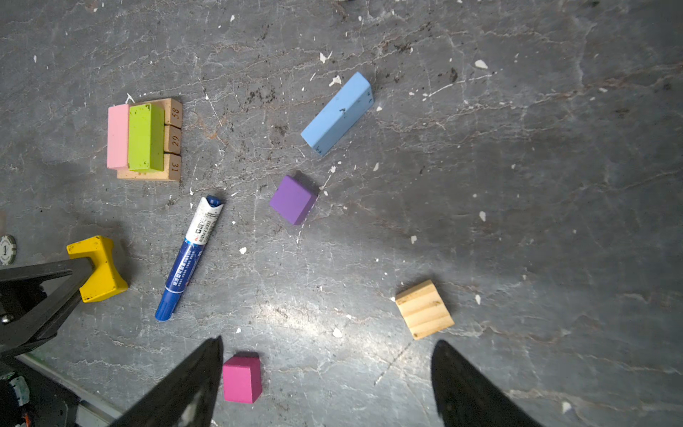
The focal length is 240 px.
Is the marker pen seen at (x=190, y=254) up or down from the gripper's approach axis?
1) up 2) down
2
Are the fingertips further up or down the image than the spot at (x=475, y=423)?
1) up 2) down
1
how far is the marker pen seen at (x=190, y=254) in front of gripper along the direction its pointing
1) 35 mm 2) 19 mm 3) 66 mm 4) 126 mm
4
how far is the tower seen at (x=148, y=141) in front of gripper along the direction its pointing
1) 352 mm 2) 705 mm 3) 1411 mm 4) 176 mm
4
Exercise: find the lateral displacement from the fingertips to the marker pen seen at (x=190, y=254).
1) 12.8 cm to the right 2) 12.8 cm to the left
2
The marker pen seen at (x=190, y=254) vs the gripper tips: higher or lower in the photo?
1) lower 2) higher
2
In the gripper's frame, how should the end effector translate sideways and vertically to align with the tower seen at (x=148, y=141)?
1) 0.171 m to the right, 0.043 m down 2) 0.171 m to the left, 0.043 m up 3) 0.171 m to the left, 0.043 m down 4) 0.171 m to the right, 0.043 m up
2
